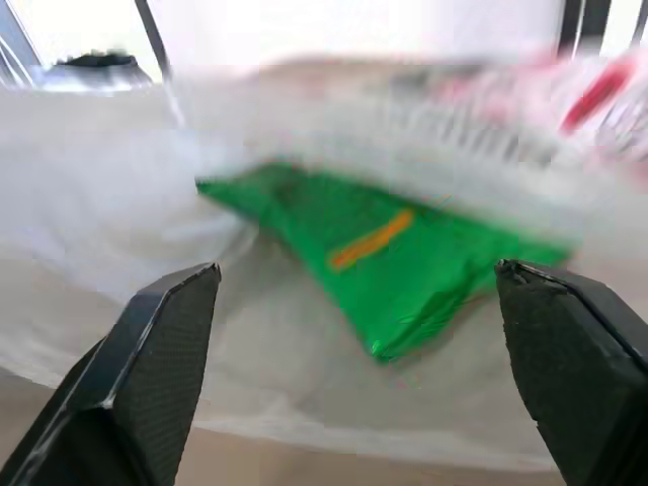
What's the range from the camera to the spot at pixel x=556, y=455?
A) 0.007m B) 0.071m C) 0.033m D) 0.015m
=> B
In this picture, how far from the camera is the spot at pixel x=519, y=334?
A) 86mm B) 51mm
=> A
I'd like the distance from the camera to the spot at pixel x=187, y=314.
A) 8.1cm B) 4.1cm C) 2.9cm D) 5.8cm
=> A
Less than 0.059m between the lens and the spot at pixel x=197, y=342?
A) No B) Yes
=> A
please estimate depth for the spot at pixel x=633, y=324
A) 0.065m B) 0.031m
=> A
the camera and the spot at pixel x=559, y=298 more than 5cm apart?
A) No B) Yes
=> B
